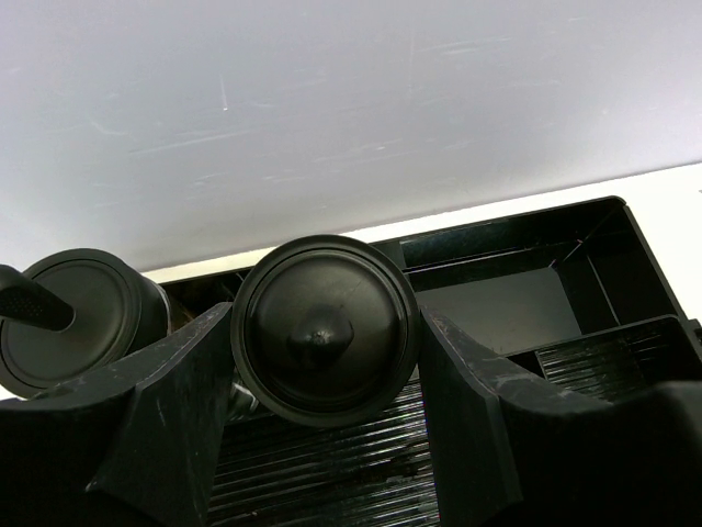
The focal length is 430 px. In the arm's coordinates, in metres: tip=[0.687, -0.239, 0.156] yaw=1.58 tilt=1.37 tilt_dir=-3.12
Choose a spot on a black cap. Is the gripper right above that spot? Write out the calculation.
Black cap: at (310, 356)
Going straight down, the gripper lands at: (327, 316)
Error right in the picture ≈ -0.001 m
Error up in the picture ≈ -0.021 m
Picture right, in the arm's axes = (cos(yaw), sin(yaw)) = (cos(1.58), sin(1.58)) = (-0.009, 1.000)
Picture up, in the arm's axes = (-sin(yaw), cos(yaw)) = (-1.000, -0.009)
Move = error right × picture right + error up × picture up = -0.001 × (-0.009, 1.000) + (-0.021) × (-1.000, -0.009) = (0.021, -0.001) m
Goal = tip + move = (0.687, -0.239) + (0.021, -0.001) = (0.708, -0.240) m
Distance to move = √(0.021² + (-0.001)²) = 0.021 m
Lined up (within 0.02 m)? 0.021 ≥ 0.02, so no
